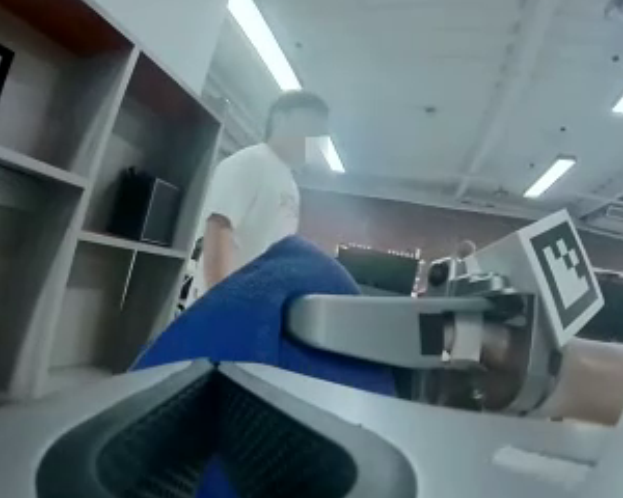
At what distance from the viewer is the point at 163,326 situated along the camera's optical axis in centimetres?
54.8

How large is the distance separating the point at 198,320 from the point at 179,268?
456 millimetres

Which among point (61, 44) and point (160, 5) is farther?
point (160, 5)

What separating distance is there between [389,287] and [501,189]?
3.492 m

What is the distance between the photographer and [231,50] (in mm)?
2665

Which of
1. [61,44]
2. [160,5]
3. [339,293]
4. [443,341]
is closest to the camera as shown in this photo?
[443,341]

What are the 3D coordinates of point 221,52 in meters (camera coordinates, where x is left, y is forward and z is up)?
(0.817, 2.720, 2.005)

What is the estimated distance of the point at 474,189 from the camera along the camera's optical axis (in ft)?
16.418

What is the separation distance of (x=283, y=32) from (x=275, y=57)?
1.865 ft

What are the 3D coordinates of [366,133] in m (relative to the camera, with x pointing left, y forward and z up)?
(-0.756, 4.006, 1.461)

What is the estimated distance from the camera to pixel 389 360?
6.06 inches

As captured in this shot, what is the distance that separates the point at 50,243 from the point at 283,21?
2.720m

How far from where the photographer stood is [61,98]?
1.113ft

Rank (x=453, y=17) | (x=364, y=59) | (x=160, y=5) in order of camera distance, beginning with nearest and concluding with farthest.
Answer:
(x=160, y=5) < (x=453, y=17) < (x=364, y=59)

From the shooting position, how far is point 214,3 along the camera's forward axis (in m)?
0.684

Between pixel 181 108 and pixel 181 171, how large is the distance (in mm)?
130

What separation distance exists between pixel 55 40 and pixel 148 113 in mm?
238

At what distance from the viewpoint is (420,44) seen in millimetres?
2340

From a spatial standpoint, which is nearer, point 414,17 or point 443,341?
point 443,341

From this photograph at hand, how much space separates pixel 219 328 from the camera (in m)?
0.142

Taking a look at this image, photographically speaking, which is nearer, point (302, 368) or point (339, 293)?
point (302, 368)

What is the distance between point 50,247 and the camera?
313 mm

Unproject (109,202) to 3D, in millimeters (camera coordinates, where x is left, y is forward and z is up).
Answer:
(370, 491, 83)
